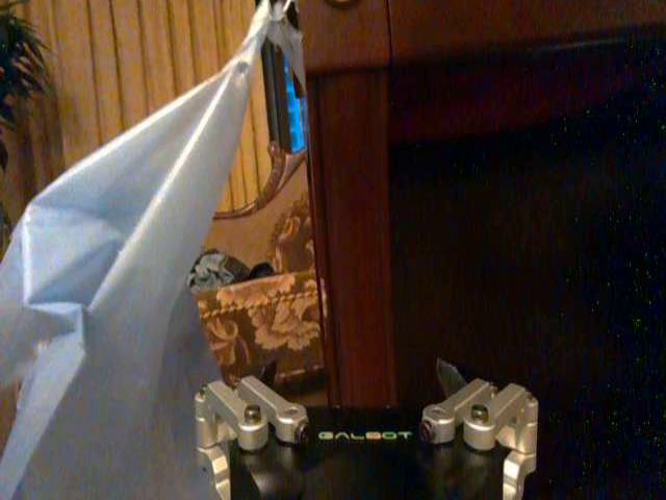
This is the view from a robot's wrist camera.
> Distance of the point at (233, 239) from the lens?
1.84 meters
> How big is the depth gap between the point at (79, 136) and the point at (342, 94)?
2.04 meters
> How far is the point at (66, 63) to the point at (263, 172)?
1.45 meters
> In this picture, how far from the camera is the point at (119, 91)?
2.35 meters
